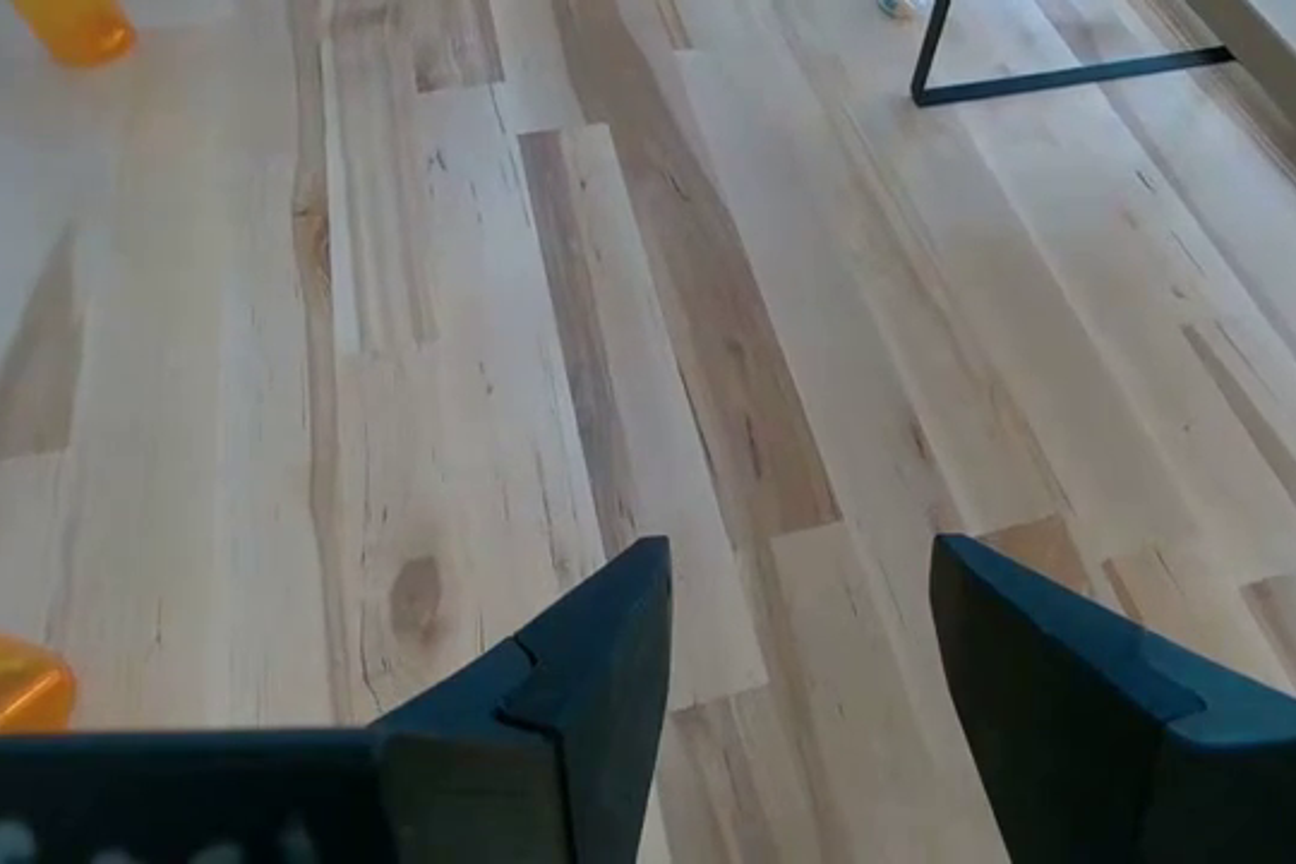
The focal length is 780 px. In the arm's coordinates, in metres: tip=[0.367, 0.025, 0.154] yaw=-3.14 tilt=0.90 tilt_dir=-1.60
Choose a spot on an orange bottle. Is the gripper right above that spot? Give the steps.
Orange bottle: at (13, 675)
Where the gripper would land: (752, 749)
Error right in the picture ~ -0.223 m
Error up in the picture ~ 0.015 m
Picture right, in the arm's axes = (cos(yaw), sin(yaw)) = (cos(-3.14), sin(-3.14)) = (-1.000, -0.002)
Picture up, in the arm's axes = (-sin(yaw), cos(yaw)) = (0.002, -1.000)
Move = error right * picture right + error up * picture up = -0.223 * (-1.000, -0.002) + 0.015 * (0.002, -1.000) = (0.223, -0.015) m
Goal = tip + move = (0.367, 0.025) + (0.223, -0.015) = (0.590, 0.010) m
Distance to move = sqrt(0.223**2 + (-0.015)**2) = 0.224 m
Lined up (within 0.02 m)? 0.224 >= 0.02, so no
